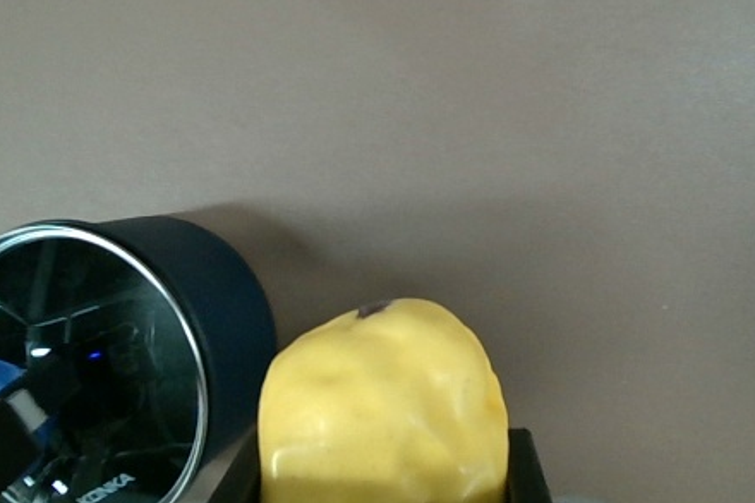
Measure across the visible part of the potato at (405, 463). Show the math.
Actual size ≈ 4.9 cm
Endpoints: (259, 462), (506, 465)
Size in pixels = √((506 - 259)² + (465 - 462)²) = 247 px
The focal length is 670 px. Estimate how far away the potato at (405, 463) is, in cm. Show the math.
Depth = focal length · actual size / size in pixels = 670 · 4.9 / 247 = 13.3 cm
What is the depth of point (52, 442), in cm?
35.6
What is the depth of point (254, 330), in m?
0.384
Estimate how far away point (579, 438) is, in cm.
37.1
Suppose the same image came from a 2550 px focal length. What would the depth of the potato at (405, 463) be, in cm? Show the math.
Depth = focal length · actual size / size in pixels = 2550 · 4.9 / 247 = 50.6 cm
